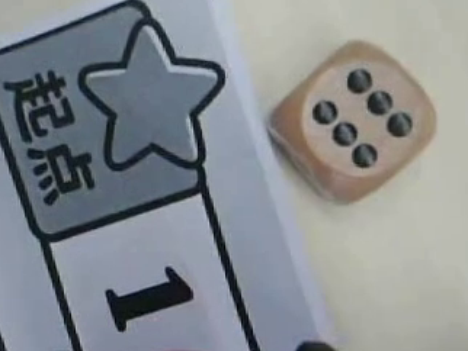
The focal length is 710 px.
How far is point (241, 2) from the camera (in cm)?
18.8
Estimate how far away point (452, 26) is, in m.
0.18
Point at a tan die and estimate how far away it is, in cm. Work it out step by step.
Pixel: (352, 121)
Edge pixels: (311, 72), (397, 171)
Apparent size = √((397 − 311)² + (171 − 72)²) = 131 px
Actual size ≈ 2.9 cm
Depth = focal length × actual size ÷ apparent size = 710 × 2.9 ÷ 131 = 15.7 cm
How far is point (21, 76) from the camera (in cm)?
19.5
